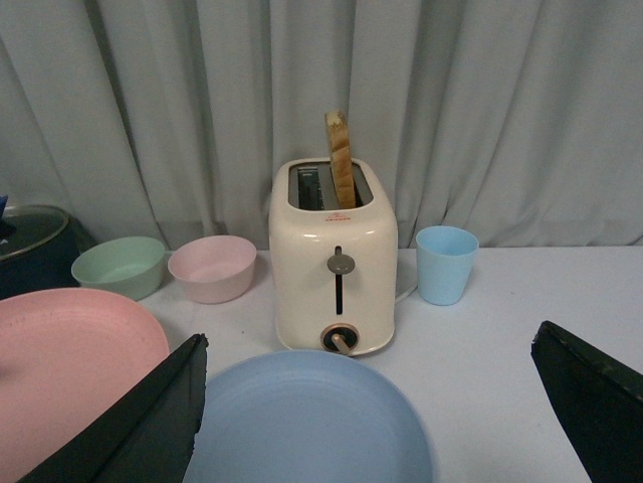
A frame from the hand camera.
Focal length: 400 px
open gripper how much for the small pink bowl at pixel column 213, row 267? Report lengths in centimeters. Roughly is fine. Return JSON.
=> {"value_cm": 11}
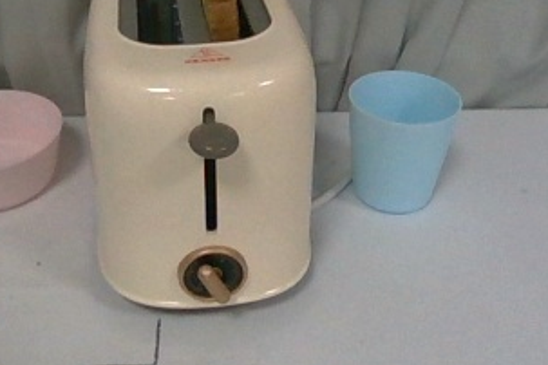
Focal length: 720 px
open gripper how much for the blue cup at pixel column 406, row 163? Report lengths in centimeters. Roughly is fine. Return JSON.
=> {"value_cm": 7}
